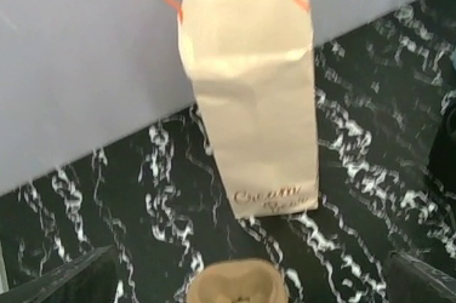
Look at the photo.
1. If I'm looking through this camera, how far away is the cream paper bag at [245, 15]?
about 42.6 centimeters
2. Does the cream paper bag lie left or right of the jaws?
left
